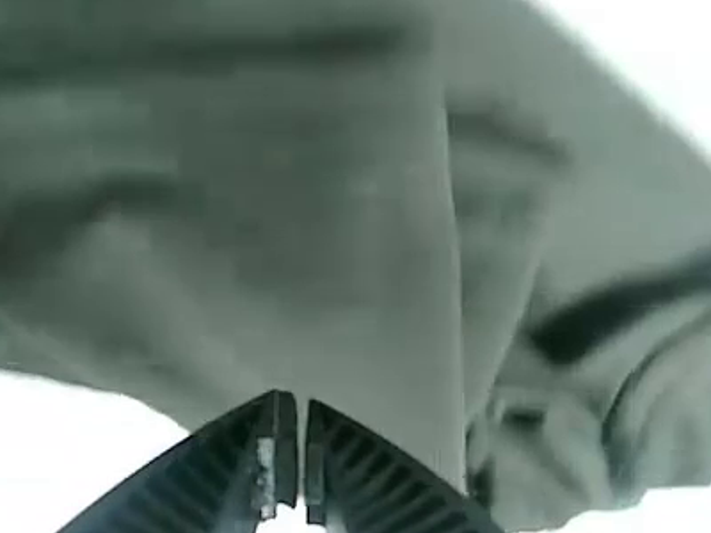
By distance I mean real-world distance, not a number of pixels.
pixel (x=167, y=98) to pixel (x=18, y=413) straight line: 9.1 cm
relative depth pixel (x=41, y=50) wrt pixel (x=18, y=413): -5.0 cm
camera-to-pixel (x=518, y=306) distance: 15.5 cm
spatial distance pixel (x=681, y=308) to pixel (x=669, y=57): 4.7 cm
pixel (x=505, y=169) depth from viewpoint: 14.5 cm
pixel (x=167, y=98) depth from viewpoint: 13.8 cm
